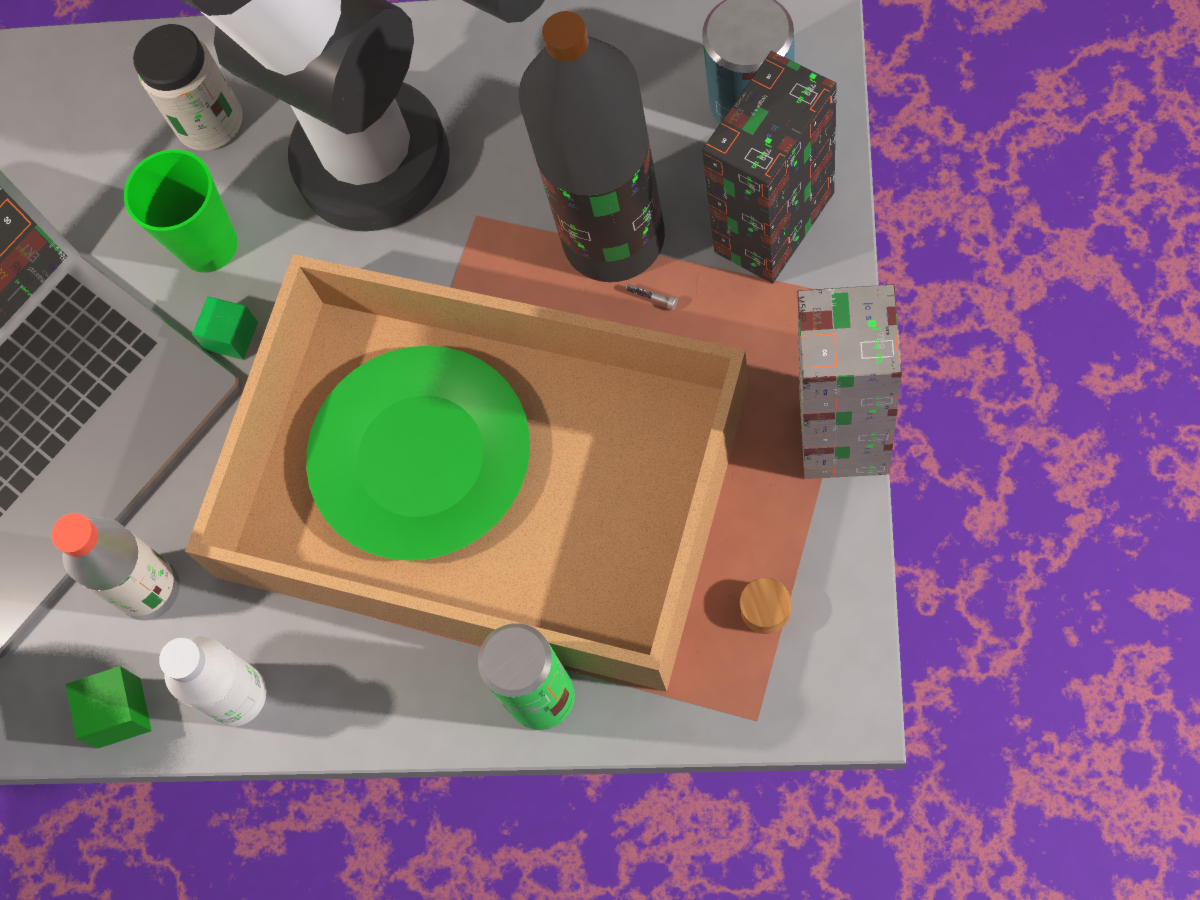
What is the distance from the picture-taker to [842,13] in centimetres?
153.1

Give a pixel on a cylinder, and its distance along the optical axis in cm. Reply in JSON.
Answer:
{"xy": [765, 605], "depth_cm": 133.7}

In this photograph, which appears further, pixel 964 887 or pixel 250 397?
pixel 964 887

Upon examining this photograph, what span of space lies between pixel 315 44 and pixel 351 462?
0.342 metres

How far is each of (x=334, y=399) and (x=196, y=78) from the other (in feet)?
0.974

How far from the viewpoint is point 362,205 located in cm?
148.2

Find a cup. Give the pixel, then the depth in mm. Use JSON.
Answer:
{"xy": [175, 200], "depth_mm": 1495}

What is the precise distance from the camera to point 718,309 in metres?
1.449

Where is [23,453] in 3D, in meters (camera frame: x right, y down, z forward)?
(-0.483, 0.003, 1.465)

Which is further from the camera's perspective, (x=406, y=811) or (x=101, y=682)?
(x=406, y=811)

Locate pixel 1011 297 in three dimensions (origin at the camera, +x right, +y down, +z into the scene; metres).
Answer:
(0.568, -0.210, 2.412)

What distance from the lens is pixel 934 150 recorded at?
2.501m

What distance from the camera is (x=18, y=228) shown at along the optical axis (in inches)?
57.27

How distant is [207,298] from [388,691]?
36.9cm

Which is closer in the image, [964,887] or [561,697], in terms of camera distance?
[561,697]

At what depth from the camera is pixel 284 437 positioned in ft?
4.765

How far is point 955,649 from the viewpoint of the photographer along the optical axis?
2257mm

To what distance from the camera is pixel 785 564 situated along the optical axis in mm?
1369

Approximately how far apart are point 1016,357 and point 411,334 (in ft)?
3.823
